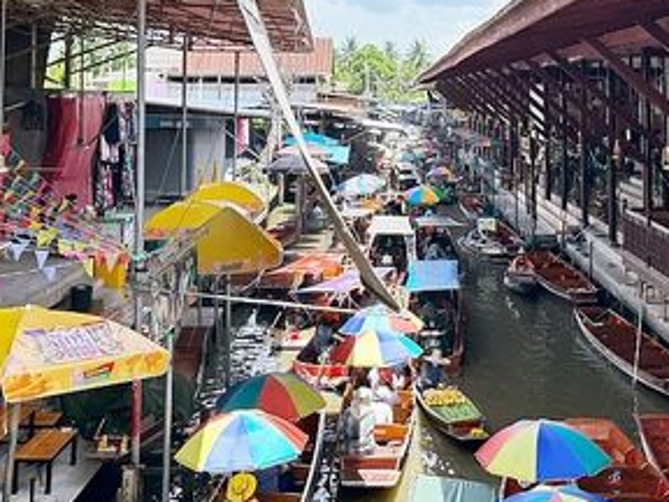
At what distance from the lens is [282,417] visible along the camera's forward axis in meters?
11.6

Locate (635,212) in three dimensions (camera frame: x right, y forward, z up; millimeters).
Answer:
(5454, 17203, 693)

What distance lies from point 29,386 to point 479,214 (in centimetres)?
3255

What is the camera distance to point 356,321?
50.3ft

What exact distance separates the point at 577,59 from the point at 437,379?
10.7 metres

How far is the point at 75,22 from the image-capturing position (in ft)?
69.3

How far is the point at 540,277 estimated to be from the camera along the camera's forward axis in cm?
2385

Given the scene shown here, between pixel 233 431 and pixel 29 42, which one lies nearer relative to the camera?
pixel 233 431

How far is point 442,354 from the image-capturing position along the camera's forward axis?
19.5 meters

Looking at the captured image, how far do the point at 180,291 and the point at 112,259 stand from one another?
118 inches

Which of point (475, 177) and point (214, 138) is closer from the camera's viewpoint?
point (214, 138)

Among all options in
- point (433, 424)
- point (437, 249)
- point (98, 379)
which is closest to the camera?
point (98, 379)

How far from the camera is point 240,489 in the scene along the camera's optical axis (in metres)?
10.3

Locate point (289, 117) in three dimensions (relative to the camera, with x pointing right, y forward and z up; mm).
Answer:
(-407, 8828, 1218)

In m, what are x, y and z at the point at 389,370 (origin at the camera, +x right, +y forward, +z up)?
(0.90, 15.72, -1.95)

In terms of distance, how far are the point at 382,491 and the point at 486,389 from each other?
21.1 ft

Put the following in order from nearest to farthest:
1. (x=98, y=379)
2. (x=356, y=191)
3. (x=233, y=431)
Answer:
(x=98, y=379) → (x=233, y=431) → (x=356, y=191)

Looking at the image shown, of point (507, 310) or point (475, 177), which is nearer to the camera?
point (507, 310)

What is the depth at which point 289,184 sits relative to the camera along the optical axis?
36891 mm

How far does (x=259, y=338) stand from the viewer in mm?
21118

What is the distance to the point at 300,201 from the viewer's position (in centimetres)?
3135

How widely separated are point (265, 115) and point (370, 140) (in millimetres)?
31666

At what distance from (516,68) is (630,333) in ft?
43.0
